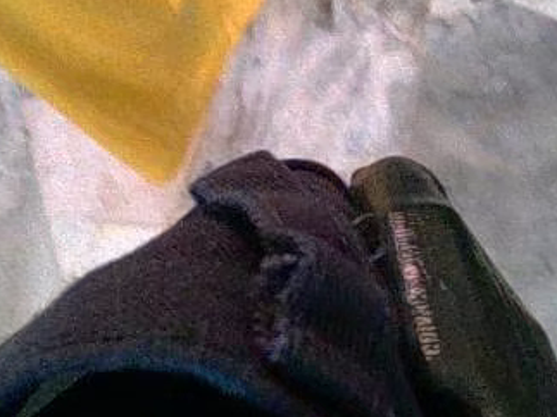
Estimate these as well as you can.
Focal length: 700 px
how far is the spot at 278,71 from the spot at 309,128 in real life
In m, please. Around 0.116 metres, point to point.
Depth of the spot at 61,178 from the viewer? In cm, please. Around 102.9 centimetres.
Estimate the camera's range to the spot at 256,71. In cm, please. It's 102.4 centimetres away.
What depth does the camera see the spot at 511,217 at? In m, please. About 0.830 metres from the camera.
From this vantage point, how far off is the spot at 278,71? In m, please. 1.013 metres.
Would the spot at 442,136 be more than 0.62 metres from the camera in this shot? yes
